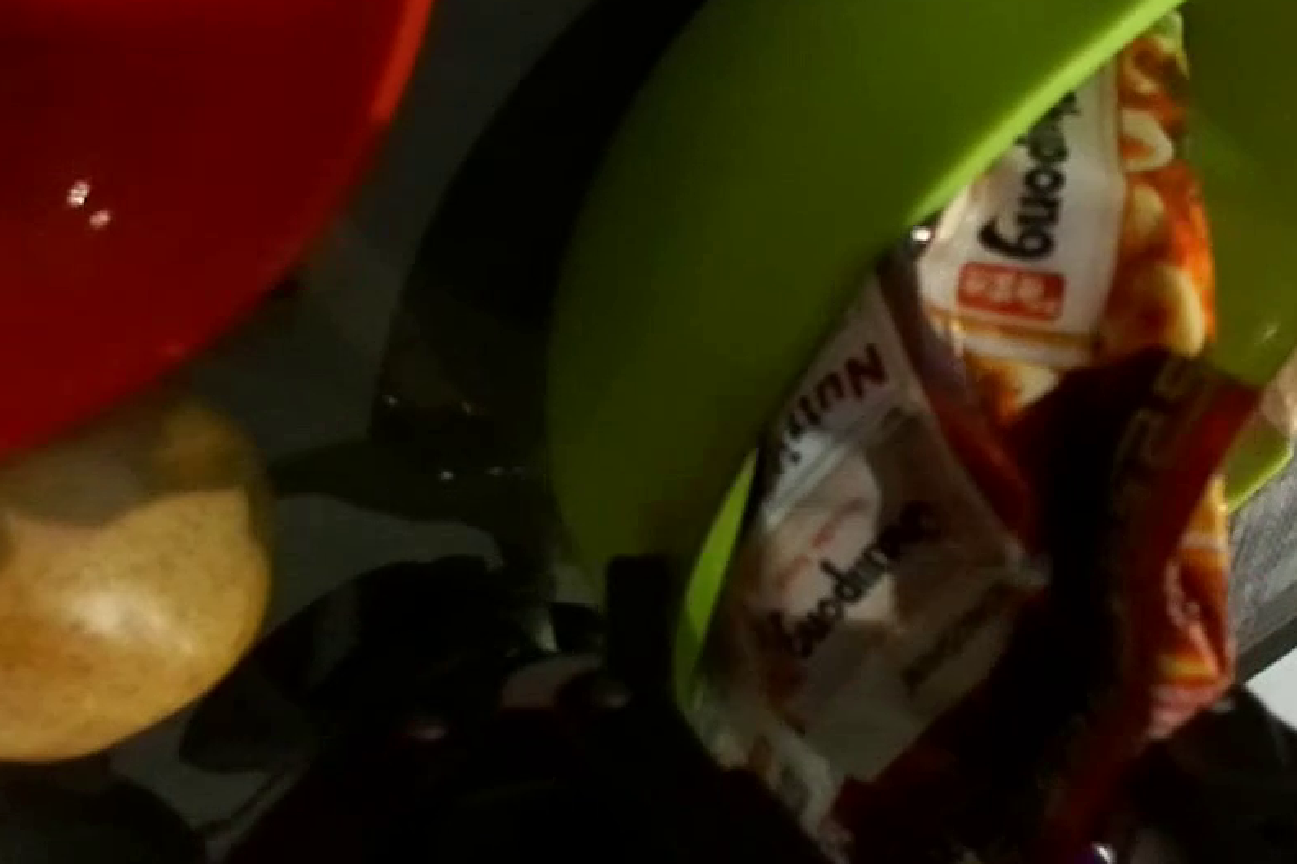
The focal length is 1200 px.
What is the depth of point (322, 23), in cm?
13.9
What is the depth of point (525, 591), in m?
0.308
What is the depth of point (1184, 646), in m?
0.121
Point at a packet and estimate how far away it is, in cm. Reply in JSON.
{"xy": [971, 625], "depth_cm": 13.4}
